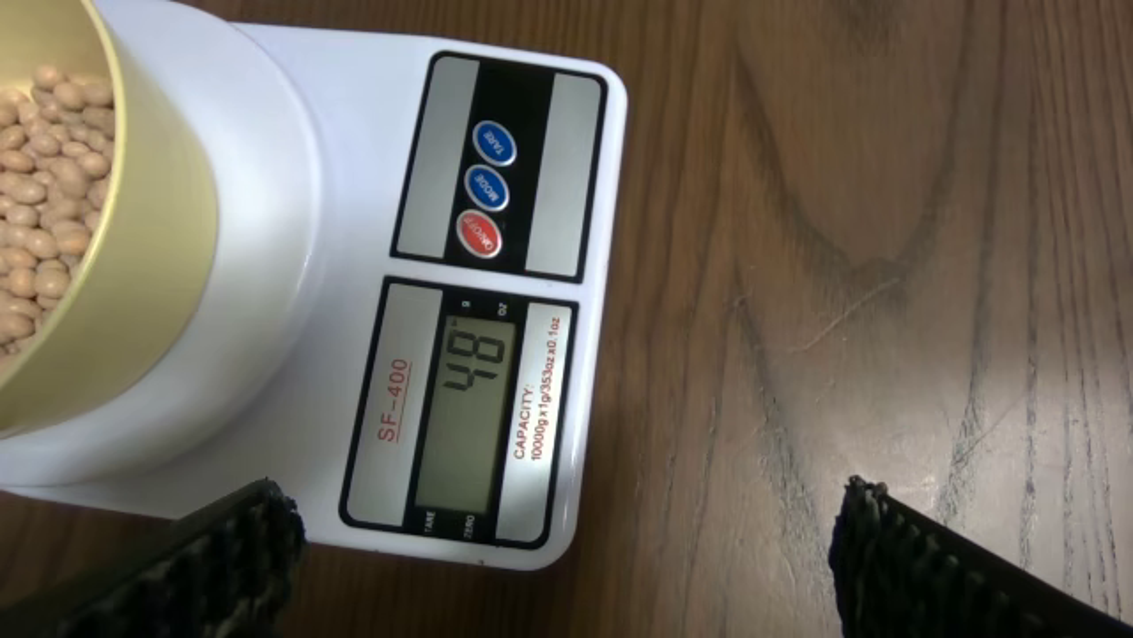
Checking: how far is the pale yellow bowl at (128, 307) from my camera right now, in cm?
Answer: 12
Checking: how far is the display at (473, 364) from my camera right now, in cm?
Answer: 16
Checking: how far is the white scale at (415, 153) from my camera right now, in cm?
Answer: 17
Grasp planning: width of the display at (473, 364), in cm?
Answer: 2
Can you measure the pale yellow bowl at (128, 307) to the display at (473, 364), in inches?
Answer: 3
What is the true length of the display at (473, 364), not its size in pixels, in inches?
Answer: 2
